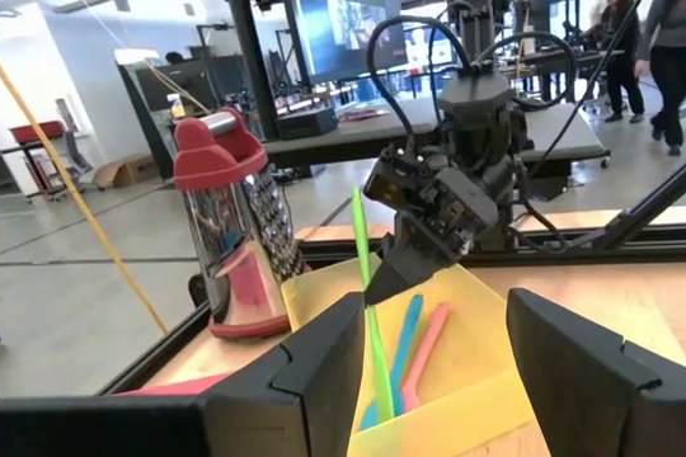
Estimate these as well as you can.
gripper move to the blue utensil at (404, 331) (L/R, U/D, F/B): Left by 0 cm, down by 20 cm, forward by 28 cm
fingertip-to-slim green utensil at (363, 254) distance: 25 cm
